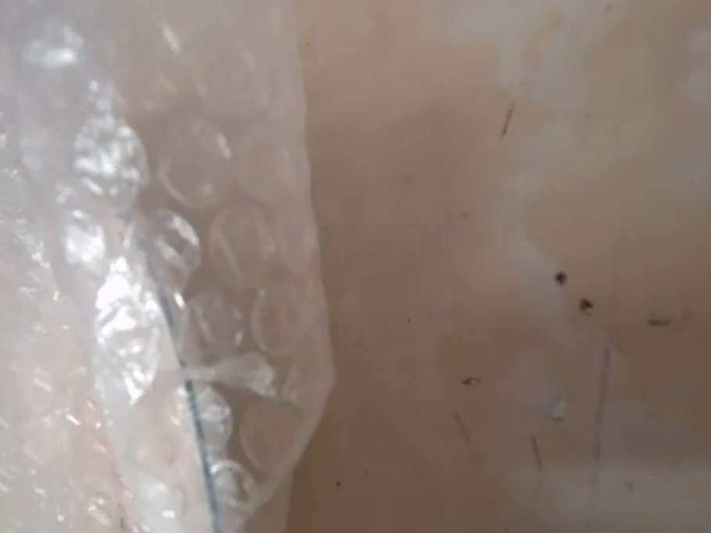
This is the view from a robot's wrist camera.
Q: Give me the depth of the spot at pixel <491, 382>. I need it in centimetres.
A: 10.1cm.
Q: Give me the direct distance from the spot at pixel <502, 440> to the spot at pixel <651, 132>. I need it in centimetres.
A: 4.9cm.
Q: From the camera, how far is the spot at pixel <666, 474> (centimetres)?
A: 8.9cm.
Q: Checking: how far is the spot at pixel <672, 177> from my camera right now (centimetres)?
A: 9.1cm.
